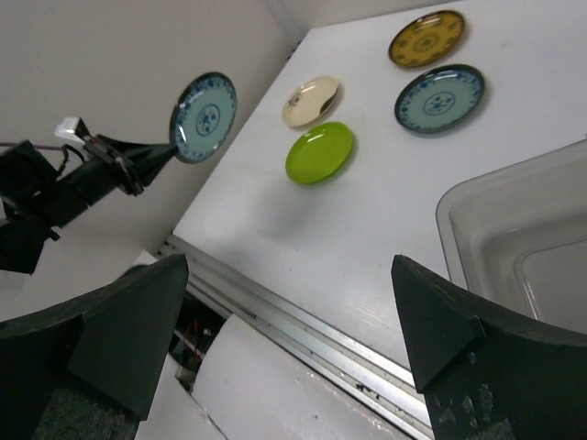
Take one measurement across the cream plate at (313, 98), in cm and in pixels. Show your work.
True size: about 15.1 cm
Opposite edges: (287, 124), (333, 77)
Size in pixels = sqrt((333 - 287)^2 + (124 - 77)^2) = 66 px
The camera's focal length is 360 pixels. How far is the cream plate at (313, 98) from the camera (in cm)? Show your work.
Distance = focal length * true size / size in pixels = 360 * 15.1 / 66 = 82.4 cm
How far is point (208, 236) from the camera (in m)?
0.797
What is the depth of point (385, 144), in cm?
64.3
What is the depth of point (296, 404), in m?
0.482
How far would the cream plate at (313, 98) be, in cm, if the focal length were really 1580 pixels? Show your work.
Distance = focal length * true size / size in pixels = 1580 * 15.1 / 66 = 361.5 cm
